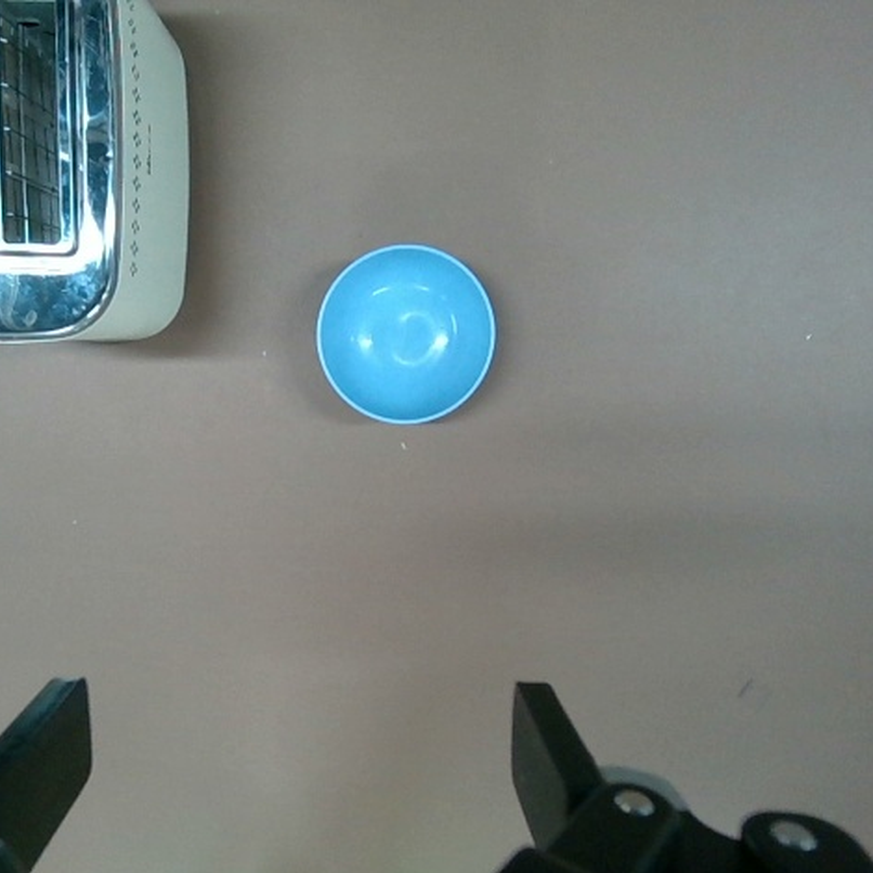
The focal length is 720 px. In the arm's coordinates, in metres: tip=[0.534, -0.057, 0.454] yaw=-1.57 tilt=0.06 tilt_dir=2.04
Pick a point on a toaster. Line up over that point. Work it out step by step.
Toaster: pixel (25, 121)
Where the gripper would land: (362, 464)
Error right in the image ≈ -0.202 m
Error up in the image ≈ 0.238 m
Image right, in the arm's axes = (cos(yaw), sin(yaw)) = (cos(-1.57), sin(-1.57)) = (0.001, -1.000)
Image up, in the arm's axes = (-sin(yaw), cos(yaw)) = (1.000, 0.001)
Move = error right * image right + error up * image up = -0.202 * (0.001, -1.000) + 0.238 * (1.000, 0.001) = (0.238, 0.202) m
New position = tip + move = (0.534, -0.057) + (0.238, 0.202) = (0.772, 0.145) m
Length of the move = sqrt(0.238^2 + 0.202^2) = 0.312 m
Lined up to begin with (within 0.02 m)? 0.312 >= 0.02, so no
